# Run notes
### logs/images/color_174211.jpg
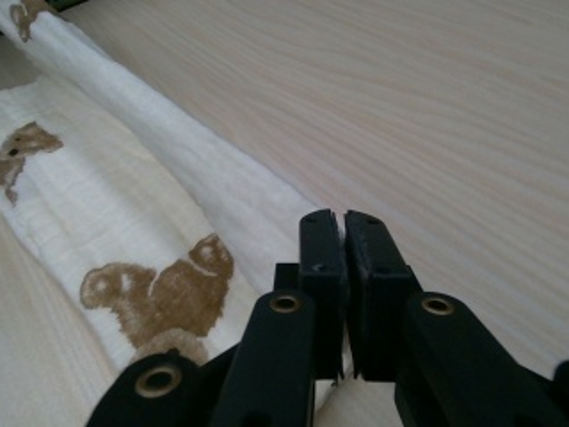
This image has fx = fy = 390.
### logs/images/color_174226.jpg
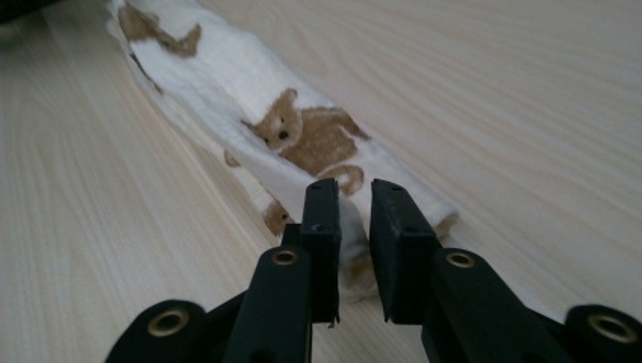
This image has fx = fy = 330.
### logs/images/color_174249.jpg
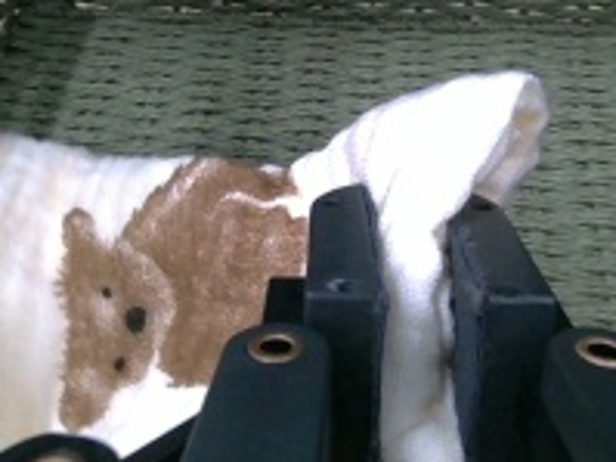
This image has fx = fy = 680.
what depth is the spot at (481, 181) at 9.2cm
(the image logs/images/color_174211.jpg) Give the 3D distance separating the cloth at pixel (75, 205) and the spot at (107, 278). 5.5cm
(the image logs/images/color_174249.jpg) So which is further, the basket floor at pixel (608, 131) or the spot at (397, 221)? the basket floor at pixel (608, 131)
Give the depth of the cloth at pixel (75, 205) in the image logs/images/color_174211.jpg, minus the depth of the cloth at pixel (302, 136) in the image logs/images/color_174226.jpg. 5.1cm
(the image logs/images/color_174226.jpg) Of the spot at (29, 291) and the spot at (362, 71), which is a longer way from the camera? the spot at (362, 71)
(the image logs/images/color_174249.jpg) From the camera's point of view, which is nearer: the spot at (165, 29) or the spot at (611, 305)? the spot at (611, 305)
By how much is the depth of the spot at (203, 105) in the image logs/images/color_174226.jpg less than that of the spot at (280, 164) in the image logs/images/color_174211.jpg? 3.2cm
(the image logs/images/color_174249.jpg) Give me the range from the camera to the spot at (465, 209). 9.1cm
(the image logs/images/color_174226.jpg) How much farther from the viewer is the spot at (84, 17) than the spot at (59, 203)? 12.1cm
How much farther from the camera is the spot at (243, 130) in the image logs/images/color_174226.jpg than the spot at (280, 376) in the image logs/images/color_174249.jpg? 10.0cm
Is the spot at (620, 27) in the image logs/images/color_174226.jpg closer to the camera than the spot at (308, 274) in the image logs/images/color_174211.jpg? no
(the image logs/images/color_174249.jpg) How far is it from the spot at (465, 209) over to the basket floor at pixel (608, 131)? 24.1cm
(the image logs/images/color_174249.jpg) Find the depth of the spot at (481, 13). 32.4cm
